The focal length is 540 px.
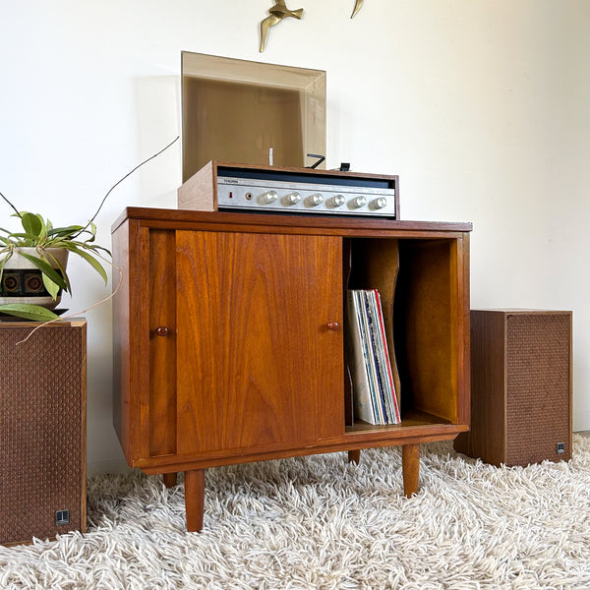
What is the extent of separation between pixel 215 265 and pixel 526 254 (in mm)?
1469

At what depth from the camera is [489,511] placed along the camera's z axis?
1.31 metres

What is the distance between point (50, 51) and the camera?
1.58 metres

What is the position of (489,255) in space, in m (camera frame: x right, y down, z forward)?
(0.76, -0.16, 2.12)

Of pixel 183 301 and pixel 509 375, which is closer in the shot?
pixel 183 301

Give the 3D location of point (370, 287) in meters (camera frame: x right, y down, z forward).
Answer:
(0.22, -0.02, 1.57)

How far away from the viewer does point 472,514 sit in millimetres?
1276

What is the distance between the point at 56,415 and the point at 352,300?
0.77m

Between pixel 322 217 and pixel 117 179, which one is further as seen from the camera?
pixel 117 179

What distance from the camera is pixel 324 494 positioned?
4.70 feet

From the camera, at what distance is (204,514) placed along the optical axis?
4.25 ft

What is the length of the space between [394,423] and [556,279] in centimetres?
119

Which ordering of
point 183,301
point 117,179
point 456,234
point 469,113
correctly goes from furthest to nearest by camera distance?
point 469,113
point 117,179
point 456,234
point 183,301

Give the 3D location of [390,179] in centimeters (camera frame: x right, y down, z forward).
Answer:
(26, -31, 144)

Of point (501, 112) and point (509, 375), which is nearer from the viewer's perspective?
point (509, 375)

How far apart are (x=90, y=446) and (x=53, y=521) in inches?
18.5

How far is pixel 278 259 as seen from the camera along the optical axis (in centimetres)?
125

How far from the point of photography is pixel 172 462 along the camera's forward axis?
1.18 meters

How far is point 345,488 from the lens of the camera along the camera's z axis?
4.84 feet

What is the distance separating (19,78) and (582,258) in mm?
2158

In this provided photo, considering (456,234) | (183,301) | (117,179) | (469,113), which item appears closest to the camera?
(183,301)

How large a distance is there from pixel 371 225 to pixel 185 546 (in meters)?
0.84

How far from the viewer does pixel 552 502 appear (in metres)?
1.37
